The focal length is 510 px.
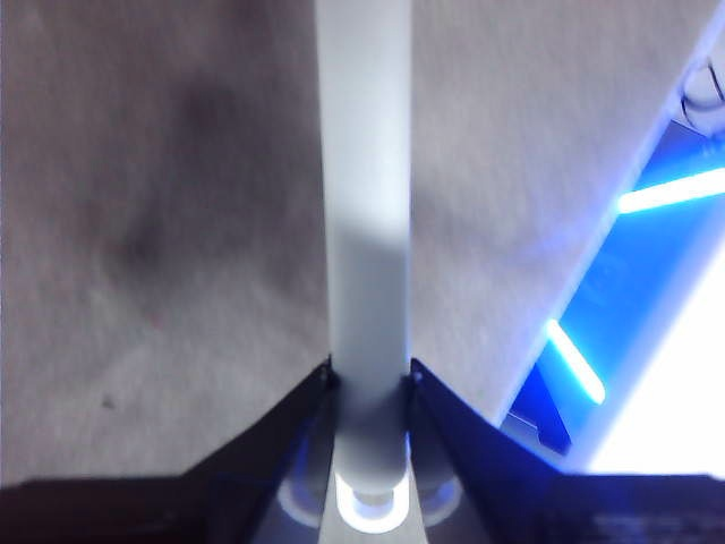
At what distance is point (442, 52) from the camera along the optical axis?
0.646ft

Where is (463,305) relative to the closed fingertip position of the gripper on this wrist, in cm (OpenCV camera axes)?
(3.7, -1.4, 7.5)

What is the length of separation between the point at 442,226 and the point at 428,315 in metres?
0.037

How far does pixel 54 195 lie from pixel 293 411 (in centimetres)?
17.3

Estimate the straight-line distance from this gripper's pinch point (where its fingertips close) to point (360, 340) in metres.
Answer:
0.023

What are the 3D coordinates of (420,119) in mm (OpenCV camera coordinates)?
(19, -60, 201)

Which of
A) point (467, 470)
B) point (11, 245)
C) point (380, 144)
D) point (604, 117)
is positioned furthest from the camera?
point (11, 245)

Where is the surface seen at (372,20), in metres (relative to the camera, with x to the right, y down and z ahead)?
(0.000, -0.049, 0.100)

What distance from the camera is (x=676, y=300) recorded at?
21.5cm

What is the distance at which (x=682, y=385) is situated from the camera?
8.38 inches

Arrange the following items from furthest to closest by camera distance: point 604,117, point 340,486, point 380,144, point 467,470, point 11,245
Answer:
1. point 11,245
2. point 604,117
3. point 340,486
4. point 380,144
5. point 467,470

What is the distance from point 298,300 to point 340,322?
0.102 m

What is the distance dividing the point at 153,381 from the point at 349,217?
0.156 m

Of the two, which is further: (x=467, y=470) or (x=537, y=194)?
(x=537, y=194)

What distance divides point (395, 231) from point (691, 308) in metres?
0.164

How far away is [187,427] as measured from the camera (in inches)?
8.78

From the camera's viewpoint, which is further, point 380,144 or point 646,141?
point 646,141

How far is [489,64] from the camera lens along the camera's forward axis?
19.6cm

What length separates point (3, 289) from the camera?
0.222m

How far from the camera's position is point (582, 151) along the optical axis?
0.649 ft

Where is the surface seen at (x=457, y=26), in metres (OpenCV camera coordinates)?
(0.032, -0.093, 0.196)

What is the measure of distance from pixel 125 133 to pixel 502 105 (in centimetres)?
15.1

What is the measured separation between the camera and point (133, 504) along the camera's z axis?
0.054 m

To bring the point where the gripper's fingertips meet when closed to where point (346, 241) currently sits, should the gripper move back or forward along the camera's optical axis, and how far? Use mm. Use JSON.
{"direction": "back", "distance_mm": 24}

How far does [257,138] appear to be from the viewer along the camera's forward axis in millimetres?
206

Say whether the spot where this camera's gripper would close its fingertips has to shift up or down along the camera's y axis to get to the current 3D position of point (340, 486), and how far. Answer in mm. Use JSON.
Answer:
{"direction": "down", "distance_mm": 25}
